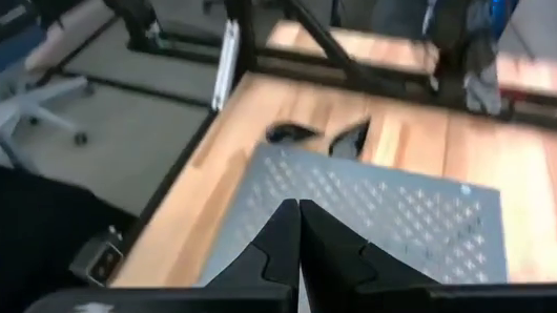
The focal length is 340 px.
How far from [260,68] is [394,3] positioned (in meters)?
1.74

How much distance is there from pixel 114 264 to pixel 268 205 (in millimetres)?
241

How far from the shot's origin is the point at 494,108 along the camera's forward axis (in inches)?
21.45

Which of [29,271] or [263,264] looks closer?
[263,264]

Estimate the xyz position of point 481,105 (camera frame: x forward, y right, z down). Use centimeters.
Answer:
(54.9, 32.6, -8.2)

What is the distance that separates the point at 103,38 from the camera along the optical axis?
2380mm

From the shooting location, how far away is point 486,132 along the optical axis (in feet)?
1.80

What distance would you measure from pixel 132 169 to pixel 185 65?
820mm

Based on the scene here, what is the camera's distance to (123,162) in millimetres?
1642

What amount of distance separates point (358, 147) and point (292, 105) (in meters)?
0.15

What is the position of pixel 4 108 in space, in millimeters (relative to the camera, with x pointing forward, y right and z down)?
(767, -629, -110)

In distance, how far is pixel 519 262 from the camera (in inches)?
16.37

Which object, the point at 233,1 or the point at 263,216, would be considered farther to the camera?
the point at 233,1

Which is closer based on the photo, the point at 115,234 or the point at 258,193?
the point at 258,193

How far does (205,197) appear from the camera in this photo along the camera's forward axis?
494mm

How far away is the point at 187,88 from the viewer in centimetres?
197.6

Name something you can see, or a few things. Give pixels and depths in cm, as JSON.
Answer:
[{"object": "board", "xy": [358, 212], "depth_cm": 29.6}]

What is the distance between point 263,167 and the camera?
33.1 centimetres
